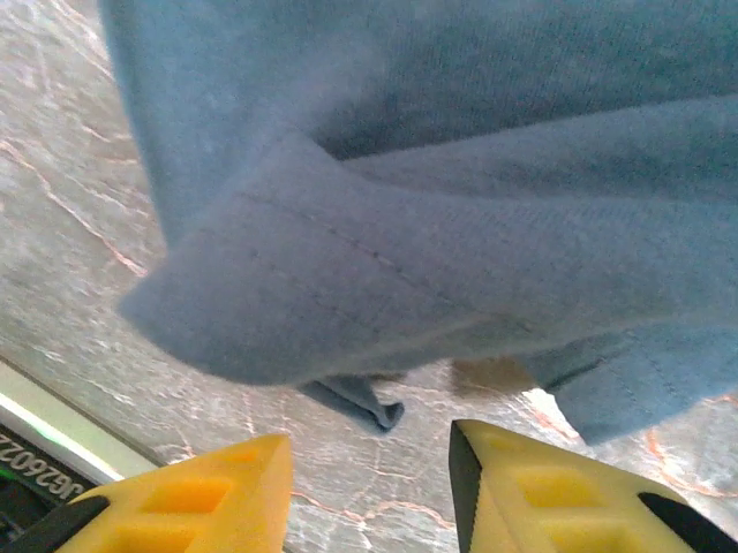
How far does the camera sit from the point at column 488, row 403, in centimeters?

About 10.1cm.

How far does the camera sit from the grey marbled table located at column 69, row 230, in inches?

Roughly 4.1in.

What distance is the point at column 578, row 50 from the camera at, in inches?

It's 2.8in away.

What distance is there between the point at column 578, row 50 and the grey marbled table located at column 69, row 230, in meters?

Roughly 0.109m.

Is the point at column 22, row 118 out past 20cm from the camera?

No

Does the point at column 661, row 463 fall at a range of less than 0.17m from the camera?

Yes

